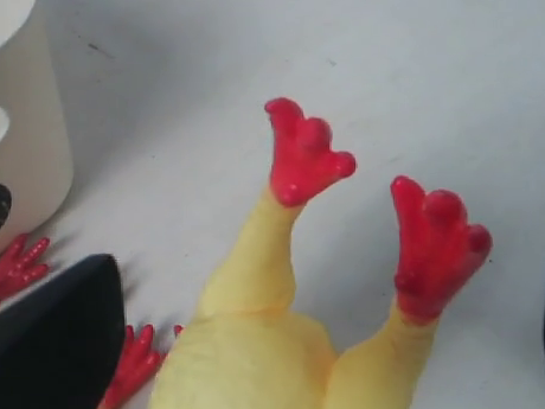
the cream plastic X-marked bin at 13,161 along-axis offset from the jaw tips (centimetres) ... 16.5
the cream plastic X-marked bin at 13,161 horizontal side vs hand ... left
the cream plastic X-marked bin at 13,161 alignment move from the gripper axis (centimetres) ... left by 15.7; down by 3.8
